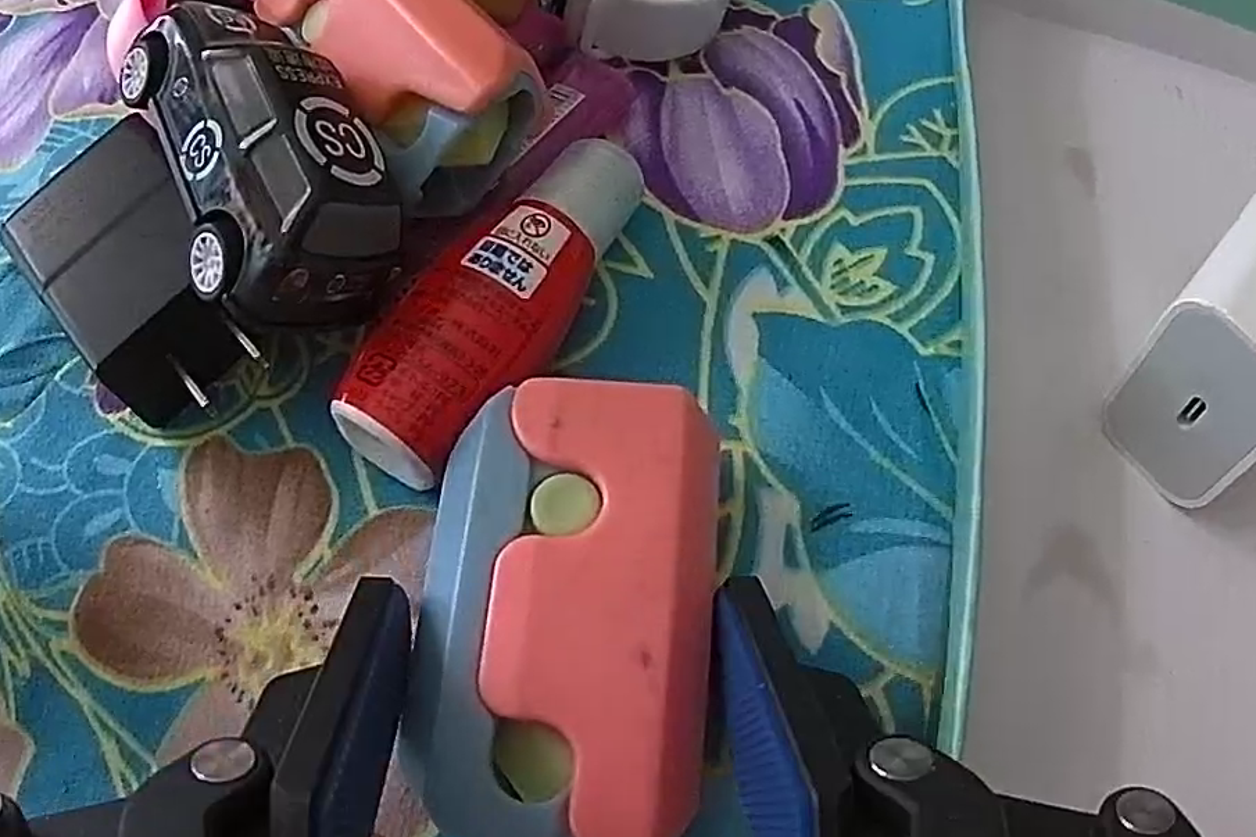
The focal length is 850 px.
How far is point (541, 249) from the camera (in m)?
0.145
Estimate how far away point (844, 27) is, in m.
0.195
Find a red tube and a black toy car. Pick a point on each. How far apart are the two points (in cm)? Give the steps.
Red tube: at (486, 304), depth: about 13.9 cm
Black toy car: at (264, 165), depth: about 12.4 cm
Difference in the image plane: about 4.0 cm
Depth difference = 13.9 - 12.4 = 1.5 cm
Total distance = sqrt(difference in the image plane^2 + depth difference^2) = sqrt(4.0^2 + 1.5^2) = 4.3 cm
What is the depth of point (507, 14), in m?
0.170
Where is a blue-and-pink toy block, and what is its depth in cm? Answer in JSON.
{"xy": [597, 610], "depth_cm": 11.0}
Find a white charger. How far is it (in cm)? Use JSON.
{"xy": [1235, 387], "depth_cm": 9.7}
